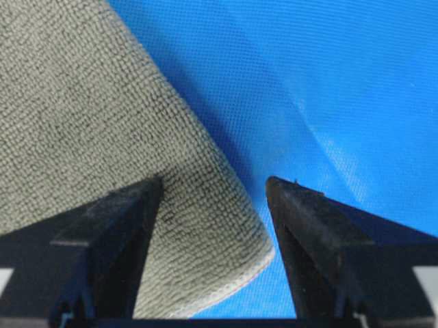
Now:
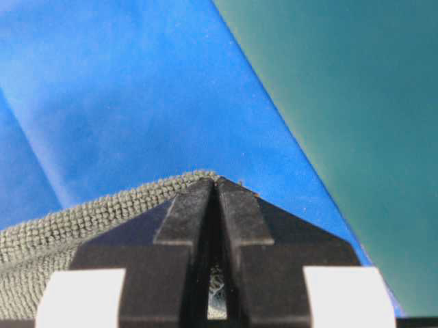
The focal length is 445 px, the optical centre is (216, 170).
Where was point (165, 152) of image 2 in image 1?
out of view
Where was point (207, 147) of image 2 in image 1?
out of view
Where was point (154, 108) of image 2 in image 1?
out of view
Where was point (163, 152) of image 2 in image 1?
out of view
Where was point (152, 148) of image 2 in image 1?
out of view
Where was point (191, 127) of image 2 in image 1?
out of view
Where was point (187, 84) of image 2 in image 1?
out of view
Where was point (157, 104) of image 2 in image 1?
out of view
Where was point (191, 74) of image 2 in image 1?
out of view
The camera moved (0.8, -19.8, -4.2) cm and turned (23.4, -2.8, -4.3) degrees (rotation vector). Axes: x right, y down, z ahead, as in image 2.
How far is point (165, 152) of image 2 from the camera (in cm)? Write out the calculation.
In image 1: out of view, so can't triangulate
Depth by eye ≈ 28.9 cm
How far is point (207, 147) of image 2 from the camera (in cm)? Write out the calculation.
In image 1: out of view, so can't triangulate
Depth by eye ≈ 29.3 cm
